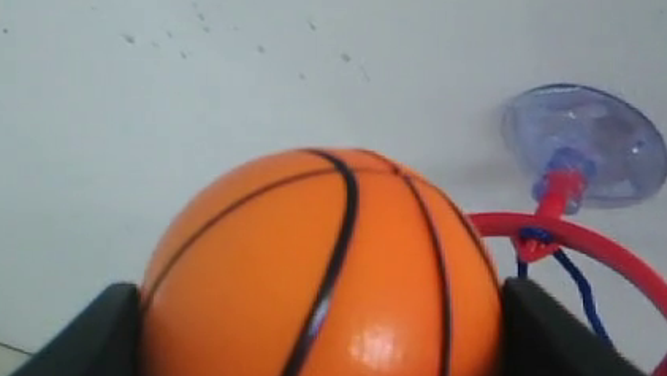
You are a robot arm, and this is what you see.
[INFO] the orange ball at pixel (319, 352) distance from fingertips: 1.0 in.
